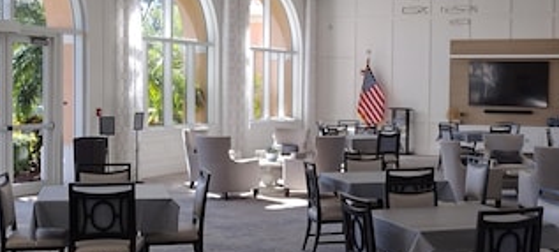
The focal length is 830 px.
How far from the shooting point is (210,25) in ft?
52.0

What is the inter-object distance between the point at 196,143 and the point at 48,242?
5.28 m

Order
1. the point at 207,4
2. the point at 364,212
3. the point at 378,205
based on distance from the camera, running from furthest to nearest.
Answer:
the point at 207,4, the point at 378,205, the point at 364,212

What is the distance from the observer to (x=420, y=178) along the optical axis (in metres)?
6.78

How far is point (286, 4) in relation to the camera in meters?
18.9

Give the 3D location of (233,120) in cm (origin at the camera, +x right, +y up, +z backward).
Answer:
(-86, 10, -1612)

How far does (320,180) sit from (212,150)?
332 cm

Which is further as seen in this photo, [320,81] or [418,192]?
[320,81]

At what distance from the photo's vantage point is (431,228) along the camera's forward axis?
510cm

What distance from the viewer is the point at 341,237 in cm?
853

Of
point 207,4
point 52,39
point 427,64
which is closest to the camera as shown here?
point 52,39

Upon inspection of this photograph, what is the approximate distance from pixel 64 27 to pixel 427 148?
30.3 feet

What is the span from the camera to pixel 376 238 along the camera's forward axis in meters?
5.56

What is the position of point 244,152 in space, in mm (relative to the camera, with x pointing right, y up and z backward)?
(-679, -518, -16611)

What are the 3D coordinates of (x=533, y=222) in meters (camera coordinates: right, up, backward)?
(1.47, -0.56, -4.71)

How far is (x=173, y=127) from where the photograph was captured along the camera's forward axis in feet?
49.2

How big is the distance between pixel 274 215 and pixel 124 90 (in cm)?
430

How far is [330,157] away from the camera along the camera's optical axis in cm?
1124

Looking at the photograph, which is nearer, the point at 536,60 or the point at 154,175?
the point at 154,175

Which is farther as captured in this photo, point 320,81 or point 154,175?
point 320,81

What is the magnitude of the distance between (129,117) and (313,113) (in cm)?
701

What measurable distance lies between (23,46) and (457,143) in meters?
6.08

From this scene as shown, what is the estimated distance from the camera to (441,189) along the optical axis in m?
7.77
